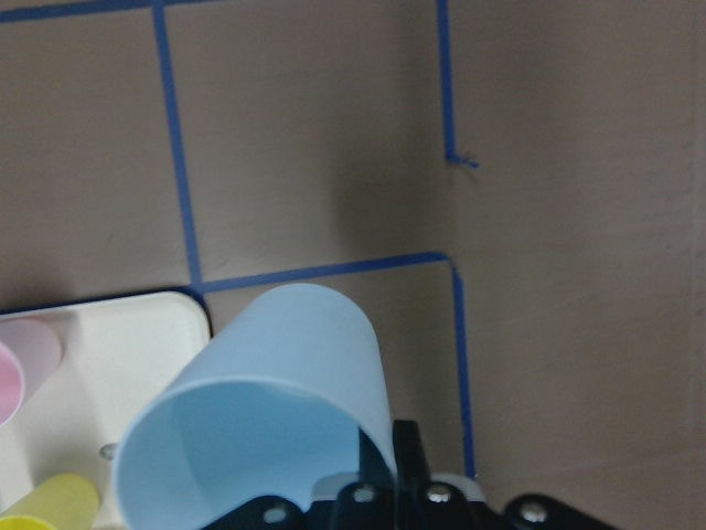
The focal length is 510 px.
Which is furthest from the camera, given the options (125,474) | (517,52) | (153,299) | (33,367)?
(517,52)

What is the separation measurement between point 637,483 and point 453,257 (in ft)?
1.047

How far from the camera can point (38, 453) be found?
0.456 meters

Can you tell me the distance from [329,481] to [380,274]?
1.165 ft

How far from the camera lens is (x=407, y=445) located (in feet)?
0.459

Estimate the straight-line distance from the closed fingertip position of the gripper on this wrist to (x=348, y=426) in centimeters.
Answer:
3.9

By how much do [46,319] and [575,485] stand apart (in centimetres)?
53.7

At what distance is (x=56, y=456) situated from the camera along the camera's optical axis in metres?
0.458

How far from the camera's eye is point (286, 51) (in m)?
0.452

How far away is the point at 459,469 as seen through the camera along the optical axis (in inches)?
19.81

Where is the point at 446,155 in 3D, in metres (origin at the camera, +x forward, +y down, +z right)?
(0.483, -0.103, 0.084)

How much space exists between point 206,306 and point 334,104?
8.55 inches

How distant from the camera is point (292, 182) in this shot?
0.468 metres

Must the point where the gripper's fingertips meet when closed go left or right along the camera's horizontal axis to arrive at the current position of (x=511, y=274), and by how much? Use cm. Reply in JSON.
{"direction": "right", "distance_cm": 14.0}

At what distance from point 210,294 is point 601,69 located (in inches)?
16.98

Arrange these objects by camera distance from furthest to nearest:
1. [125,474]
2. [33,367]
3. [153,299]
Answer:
[153,299] → [33,367] → [125,474]

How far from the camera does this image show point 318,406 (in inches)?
8.05

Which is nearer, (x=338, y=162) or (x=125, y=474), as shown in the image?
(x=125, y=474)

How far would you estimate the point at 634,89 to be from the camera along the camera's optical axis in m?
0.503

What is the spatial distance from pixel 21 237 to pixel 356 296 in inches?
11.75

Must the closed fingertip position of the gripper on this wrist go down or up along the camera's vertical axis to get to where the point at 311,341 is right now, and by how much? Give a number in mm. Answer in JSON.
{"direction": "up", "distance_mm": 35}

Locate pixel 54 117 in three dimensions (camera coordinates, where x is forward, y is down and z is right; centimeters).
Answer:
(43.8, -12.6, -26.1)

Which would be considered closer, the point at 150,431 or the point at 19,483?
the point at 150,431

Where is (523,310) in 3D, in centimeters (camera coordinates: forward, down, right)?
(50.8, 4.6, 16.5)

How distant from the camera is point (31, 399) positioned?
45.3cm

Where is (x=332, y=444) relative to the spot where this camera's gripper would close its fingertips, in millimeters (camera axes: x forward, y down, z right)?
(34, 10, -21)

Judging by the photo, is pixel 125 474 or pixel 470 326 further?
pixel 470 326
